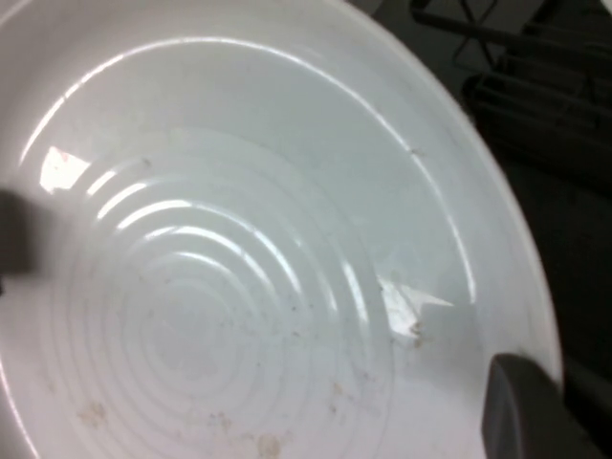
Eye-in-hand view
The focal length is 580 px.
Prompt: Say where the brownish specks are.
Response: On the pale, shiny round surface.

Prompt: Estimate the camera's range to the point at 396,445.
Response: 14.0 cm

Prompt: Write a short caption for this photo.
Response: A glossy pale plate with ringed ridges and a few brown marks.

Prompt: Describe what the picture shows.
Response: A close-up of a shiny, whitish round dish with concentric rings and some brownish specks, with a dark rack-like structure in the background at the upper right.

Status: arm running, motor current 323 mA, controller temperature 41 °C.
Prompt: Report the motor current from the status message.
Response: The motor current is 323 mA.

